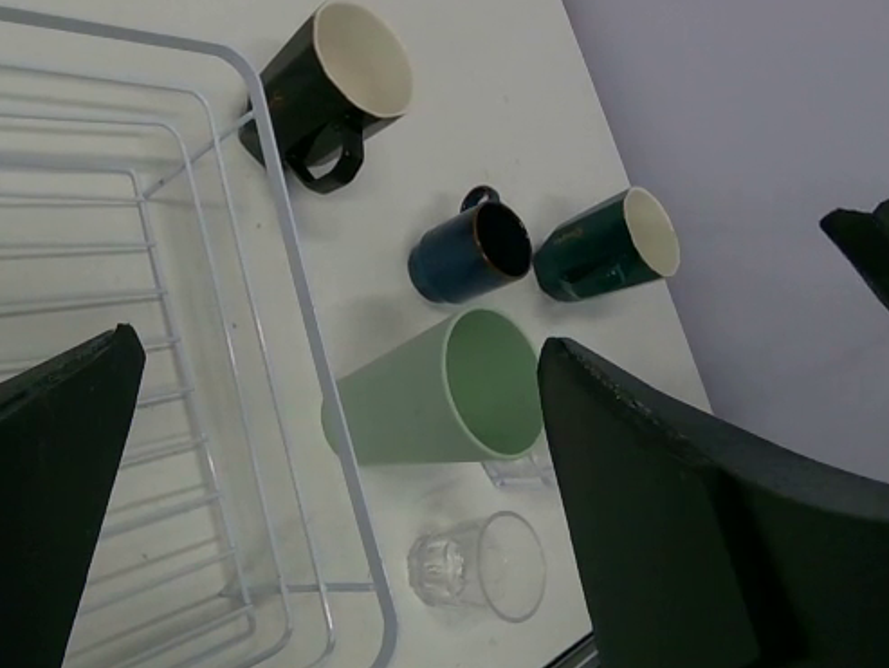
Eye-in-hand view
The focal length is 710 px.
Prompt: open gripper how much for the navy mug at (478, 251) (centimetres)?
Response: 6.4cm

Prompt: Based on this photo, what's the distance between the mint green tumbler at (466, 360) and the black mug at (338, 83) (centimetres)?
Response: 19.0cm

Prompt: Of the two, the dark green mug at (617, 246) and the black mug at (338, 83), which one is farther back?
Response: the dark green mug

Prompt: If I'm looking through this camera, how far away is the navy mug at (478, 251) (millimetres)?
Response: 501mm

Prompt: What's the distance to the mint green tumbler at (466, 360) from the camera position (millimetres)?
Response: 445mm

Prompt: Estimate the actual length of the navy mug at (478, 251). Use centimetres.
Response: 9.3cm

